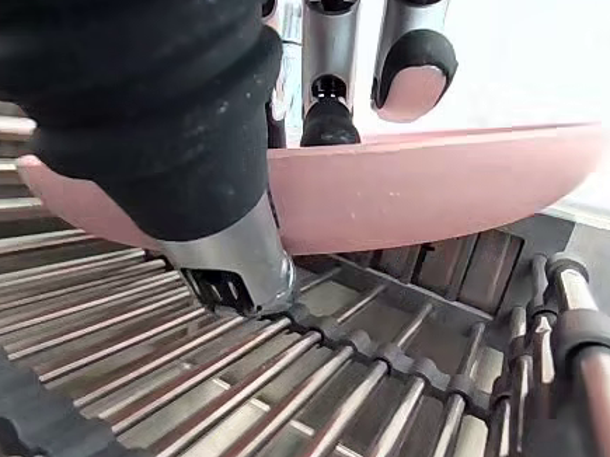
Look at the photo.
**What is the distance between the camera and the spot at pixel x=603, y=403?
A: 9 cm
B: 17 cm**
A

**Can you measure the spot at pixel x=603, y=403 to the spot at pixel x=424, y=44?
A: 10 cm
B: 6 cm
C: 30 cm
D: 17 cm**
A

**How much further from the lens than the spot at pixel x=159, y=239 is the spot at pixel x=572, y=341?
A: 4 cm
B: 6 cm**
A

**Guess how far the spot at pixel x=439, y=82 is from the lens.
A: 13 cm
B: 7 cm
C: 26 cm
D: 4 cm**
A

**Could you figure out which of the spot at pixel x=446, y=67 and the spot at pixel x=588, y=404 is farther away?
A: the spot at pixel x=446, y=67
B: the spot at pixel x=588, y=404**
A

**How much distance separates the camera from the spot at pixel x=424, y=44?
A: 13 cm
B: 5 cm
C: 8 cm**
A

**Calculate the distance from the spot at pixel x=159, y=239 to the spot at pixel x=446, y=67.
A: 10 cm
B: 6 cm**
A

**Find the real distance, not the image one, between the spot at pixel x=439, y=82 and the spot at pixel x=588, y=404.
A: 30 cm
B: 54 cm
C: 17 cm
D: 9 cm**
D

